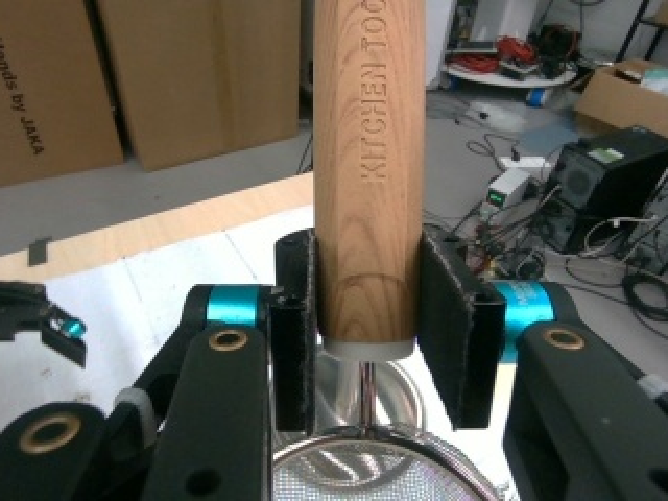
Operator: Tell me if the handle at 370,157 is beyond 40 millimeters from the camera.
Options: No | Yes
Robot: Yes
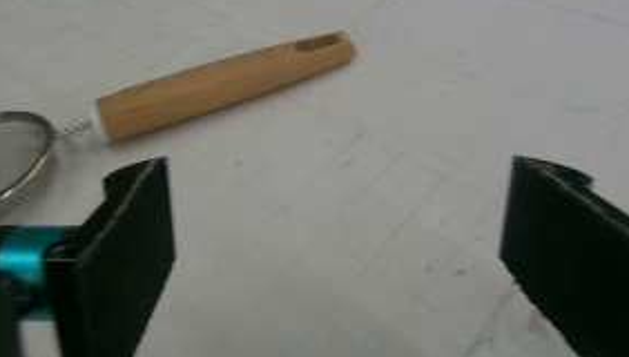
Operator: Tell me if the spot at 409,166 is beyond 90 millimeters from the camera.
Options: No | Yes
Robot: Yes
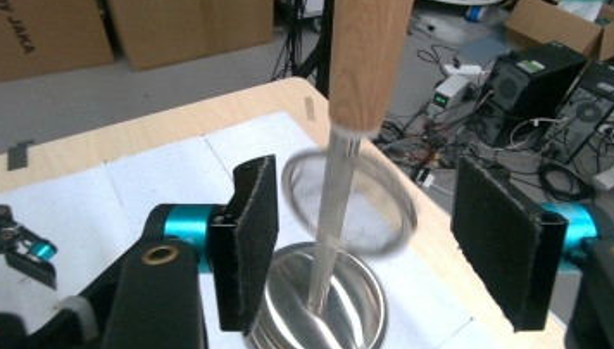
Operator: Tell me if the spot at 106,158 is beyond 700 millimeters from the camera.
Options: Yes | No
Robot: No
